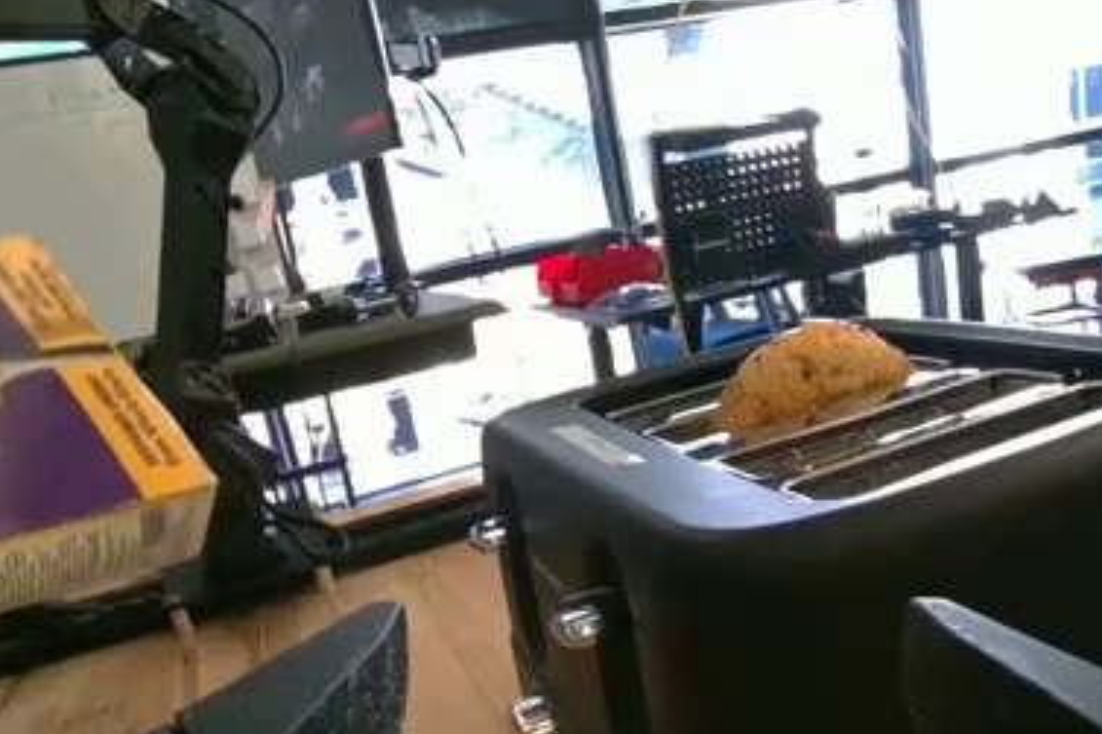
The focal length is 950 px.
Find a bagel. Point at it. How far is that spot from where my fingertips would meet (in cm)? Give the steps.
Where the fingertips would meet: at (669, 638), depth ~ 10.9 cm
Bagel: at (811, 378), depth ~ 38.0 cm
Forward = object depth - fingertip depth = 38.0 - 10.9 = 27.1 cm
Right of the fingertips ~ 8.3 cm
Down from the fingertips ~ -5.7 cm
Total distance = sqrt(forward**2 + right**2 + down**2) = sqrt(27.1**2 + 8.3**2 + (-5.7)**2) = 28.9 cm
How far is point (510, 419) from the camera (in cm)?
40.1
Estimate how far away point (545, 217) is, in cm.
363.2
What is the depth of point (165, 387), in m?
0.679
